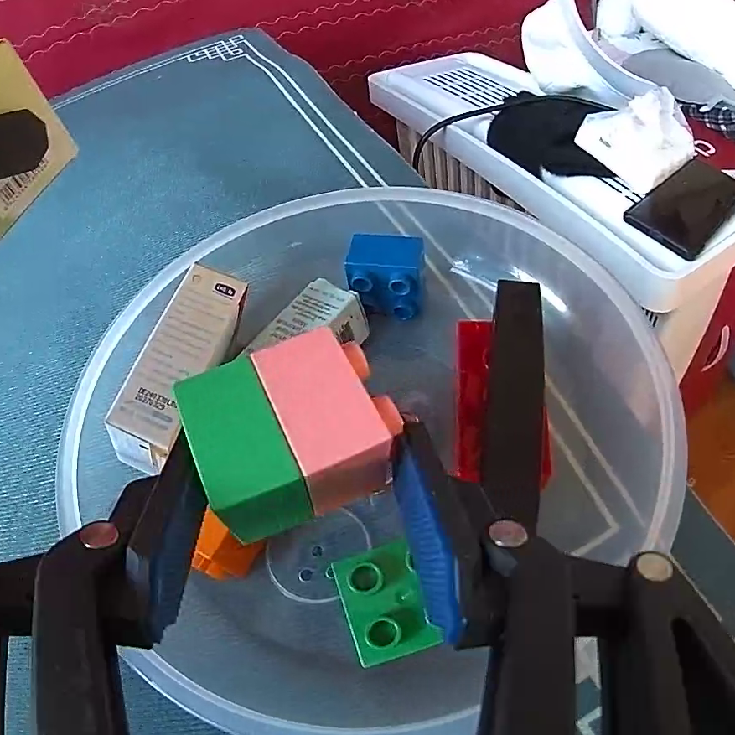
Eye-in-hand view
[request] After a left-right mirror of this image, would the black phone sit in the left or right half?
[reply] left
[request] Suppose a coordinate system puts the orange brick located at column 224, row 550 at a higher x than the blue brick located at column 386, row 272. Toward which image side, right or left, does x increase?
[reply] left
[request] With one ping from a sonar on the camera, would it pick up the echo off the blue brick located at column 386, row 272 before the one off the black phone?
[reply] yes
[request] Pulled directly away from the camera, would the green brick located at column 382, row 608 lead the way ahead of the black phone?
[reply] no
[request] To check whether a tray fits between them, you run a ruler from the white heater toward the orange brick located at column 224, row 550. Which way in the picture does it point, left or right?
[reply] left
[request] Once the picture is given a quarter turn to the right, is the green brick located at column 382, row 608 positioned higher or lower than the black phone?
[reply] higher
